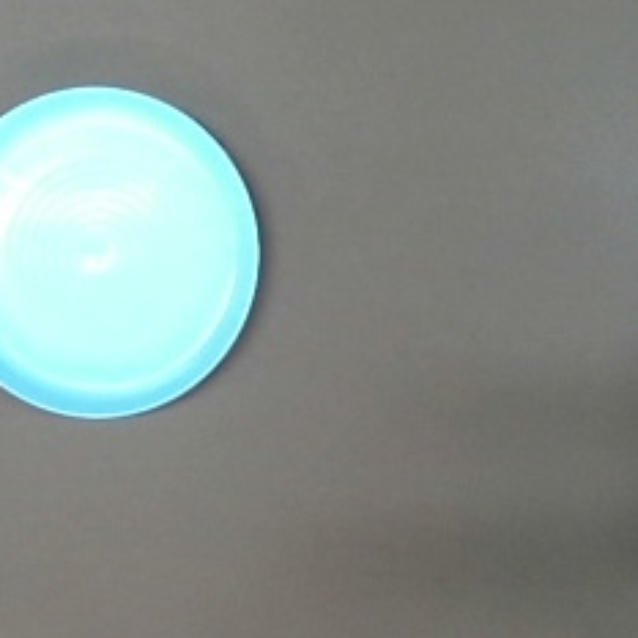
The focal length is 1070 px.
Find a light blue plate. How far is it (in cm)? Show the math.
Position in the image: (94, 234)
Opposite edges: (97, 88), (97, 417)
Span in the image = 417 - 88 = 329 px
True span: about 18.5 cm
Distance from the camera = focal length * true span / span in the image = 1070 * 18.5 / 329 = 60.2 cm
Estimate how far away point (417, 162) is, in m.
0.60
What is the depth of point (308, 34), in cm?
59.4
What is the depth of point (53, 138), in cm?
60.1
